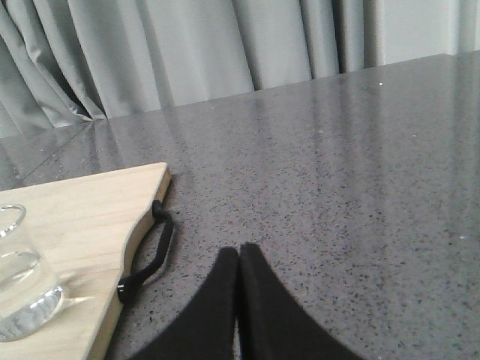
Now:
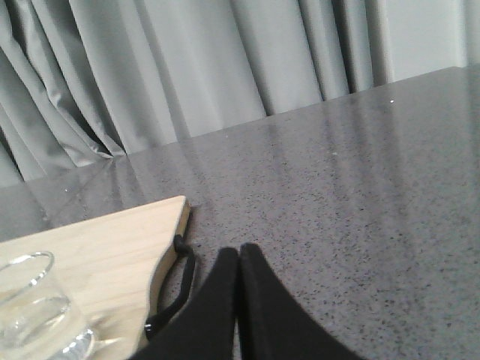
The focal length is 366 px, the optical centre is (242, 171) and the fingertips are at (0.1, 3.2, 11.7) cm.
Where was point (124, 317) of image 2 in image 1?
[96, 277]
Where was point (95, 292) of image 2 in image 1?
[67, 251]
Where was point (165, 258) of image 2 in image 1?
[142, 222]
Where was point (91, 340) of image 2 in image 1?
[60, 297]
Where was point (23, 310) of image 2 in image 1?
out of view
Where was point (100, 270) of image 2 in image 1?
[74, 230]
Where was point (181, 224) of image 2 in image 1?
[160, 190]
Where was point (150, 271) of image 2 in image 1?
[126, 233]
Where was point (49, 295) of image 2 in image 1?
[18, 250]
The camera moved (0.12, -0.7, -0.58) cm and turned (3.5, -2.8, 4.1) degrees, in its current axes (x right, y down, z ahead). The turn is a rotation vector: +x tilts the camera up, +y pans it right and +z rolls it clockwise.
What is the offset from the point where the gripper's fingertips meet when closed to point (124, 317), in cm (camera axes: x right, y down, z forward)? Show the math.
Same point in image 1: (96, 277)
Lens distortion: small
With the camera's turn undone = (96, 277) rotated by (-3.5, 2.8, -4.1) degrees = (122, 309)
Disparity in y = 309 - 317 = -8 px, too small to triangulate
Depth ≈ 23.9 cm
Right of the camera ≈ -7.6 cm
Down from the camera ≈ 9.4 cm
From the fingertips = (right, down, depth) - fingertips = (-7.6, 9.4, 23.9) - (0.1, 3.2, 11.7) = (-7.7, 6.2, 12.2) cm
Would closing now pinch that exact spot? no
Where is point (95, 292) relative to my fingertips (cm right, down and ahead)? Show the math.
Same point in image 1: (67, 251)
Lens distortion: small
With the camera's turn undone = (67, 251) rotated by (-3.5, 2.8, -4.1) degrees = (93, 284)
Disparity in y = 284 - 292 = -8 px, too small to triangulate
Depth ≈ 27.6 cm
Right of the camera ≈ -11.0 cm
Down from the camera ≈ 9.0 cm
From the fingertips = (right, down, depth) - fingertips = (-11.0, 9.0, 27.6) - (0.1, 3.2, 11.7) = (-11.1, 5.8, 15.9) cm
Would closing now pinch that exact spot? no
